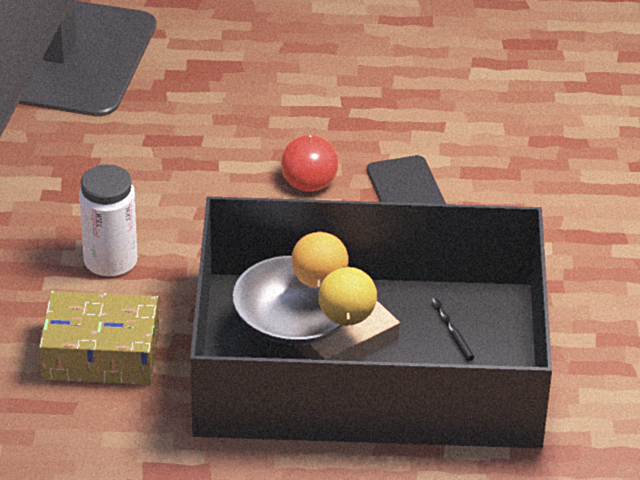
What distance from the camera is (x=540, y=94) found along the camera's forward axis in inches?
117.41

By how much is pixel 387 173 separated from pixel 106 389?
0.485 m

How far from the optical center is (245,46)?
304.6cm

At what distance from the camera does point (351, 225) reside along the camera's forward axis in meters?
2.659

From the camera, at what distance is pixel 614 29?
3.088m

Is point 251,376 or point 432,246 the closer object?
point 251,376

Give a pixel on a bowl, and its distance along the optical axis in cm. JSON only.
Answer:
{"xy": [281, 304], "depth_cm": 263.4}

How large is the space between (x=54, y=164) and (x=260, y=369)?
53.6cm

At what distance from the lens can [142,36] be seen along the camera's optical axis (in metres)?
3.042

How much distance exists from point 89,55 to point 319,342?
2.030 feet

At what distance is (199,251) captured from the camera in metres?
2.750

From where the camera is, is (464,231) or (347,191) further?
(347,191)

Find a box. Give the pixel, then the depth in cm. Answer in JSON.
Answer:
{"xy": [99, 337], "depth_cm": 256.6}

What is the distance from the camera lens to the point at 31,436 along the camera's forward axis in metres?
2.525

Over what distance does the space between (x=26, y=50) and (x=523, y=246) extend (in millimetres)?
641

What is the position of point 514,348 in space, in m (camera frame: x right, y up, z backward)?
(0.220, -0.123, -2.634)

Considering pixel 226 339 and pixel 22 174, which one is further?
pixel 22 174

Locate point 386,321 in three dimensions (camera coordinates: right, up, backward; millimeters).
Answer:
(75, -92, -2624)

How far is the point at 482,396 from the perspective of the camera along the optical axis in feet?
8.115
